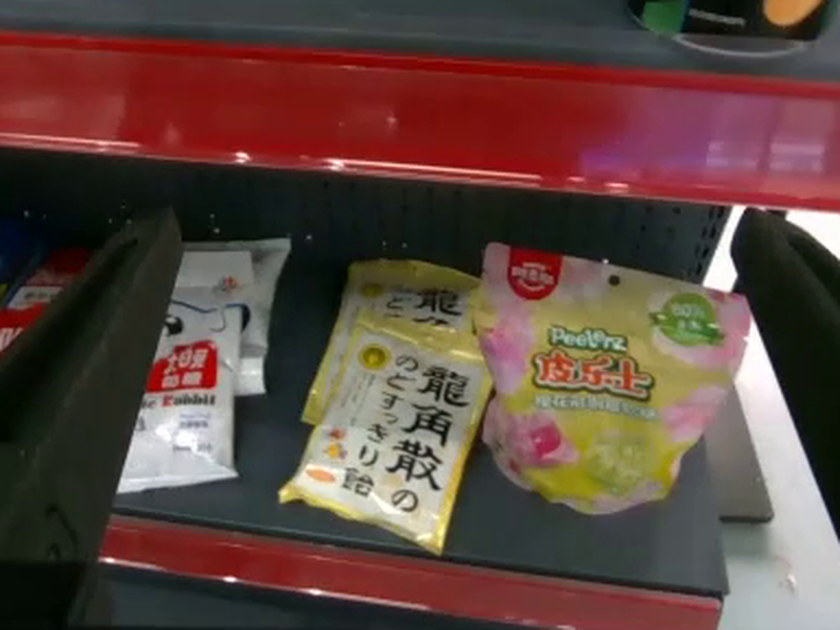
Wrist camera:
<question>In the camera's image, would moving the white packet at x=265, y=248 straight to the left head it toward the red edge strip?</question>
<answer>No.</answer>
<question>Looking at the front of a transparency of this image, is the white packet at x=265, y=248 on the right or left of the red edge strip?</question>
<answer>Left.</answer>
